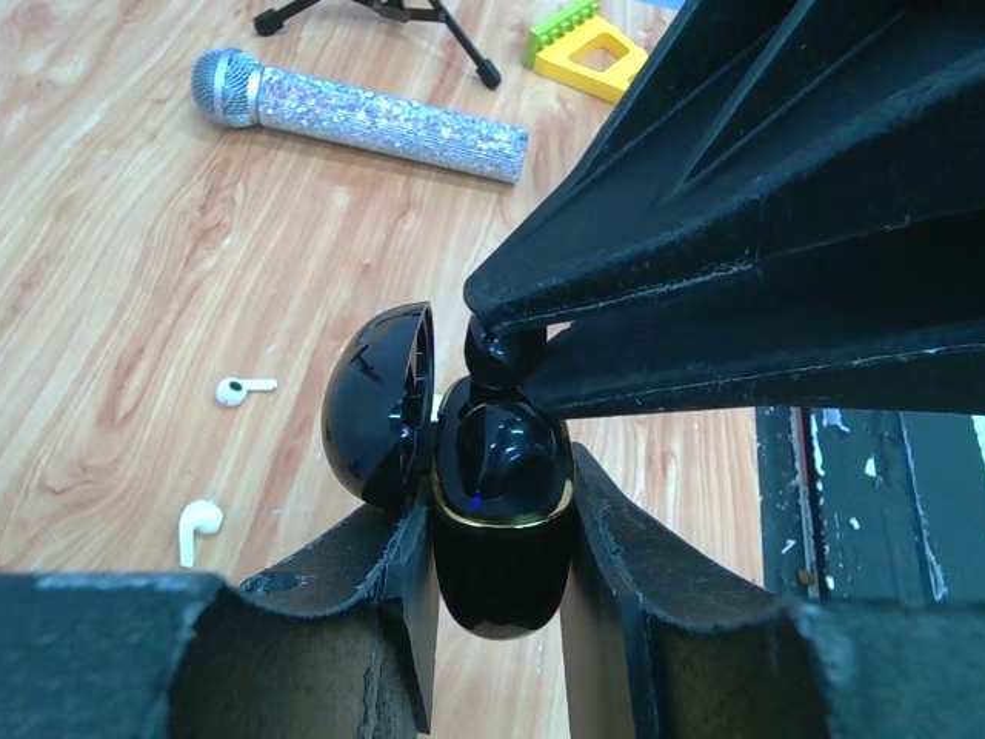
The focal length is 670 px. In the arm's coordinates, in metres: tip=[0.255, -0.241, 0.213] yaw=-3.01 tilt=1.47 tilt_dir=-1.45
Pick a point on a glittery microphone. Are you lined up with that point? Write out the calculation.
Glittery microphone: pixel (247, 93)
Spot straight below the gripper: (504, 453)
Offset right in the image: about -0.160 m
Offset up in the image: about 0.333 m
Image right, in the arm's axes = (cos(yaw), sin(yaw)) = (cos(-3.01), sin(-3.01)) = (-0.991, -0.131)
Image up, in the arm's axes = (-sin(yaw), cos(yaw)) = (0.131, -0.991)
Move = offset right * image right + offset up * image up = -0.160 * (-0.991, -0.131) + 0.333 * (0.131, -0.991) = (0.202, -0.309) m
New position = tip + move = (0.255, -0.241) + (0.202, -0.309) = (0.457, -0.550) m
Distance to move = sqrt(0.202^2 + (-0.309)^2) = 0.369 m
Lined up (within 0.02 m)? 0.369 >= 0.02, so no
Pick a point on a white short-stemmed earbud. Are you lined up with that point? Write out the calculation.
White short-stemmed earbud: pixel (202, 514)
Spot straight below the gripper: (504, 453)
Offset right in the image: about -0.126 m
Offset up in the image: about 0.050 m, ignoring height (the point only appears below the landing spot because of the viewpoint)
Image right, in the arm's axes = (cos(yaw), sin(yaw)) = (cos(-3.01), sin(-3.01)) = (-0.991, -0.131)
Image up, in the arm's axes = (-sin(yaw), cos(yaw)) = (0.131, -0.991)
Move = offset right * image right + offset up * image up = -0.126 * (-0.991, -0.131) + 0.050 * (0.131, -0.991) = (0.131, -0.033) m
New position = tip + move = (0.255, -0.241) + (0.131, -0.033) = (0.386, -0.274) m
Distance to move = sqrt(0.131^2 + (-0.033)^2) = 0.135 m
Lined up (within 0.02 m)? 0.135 >= 0.02, so no
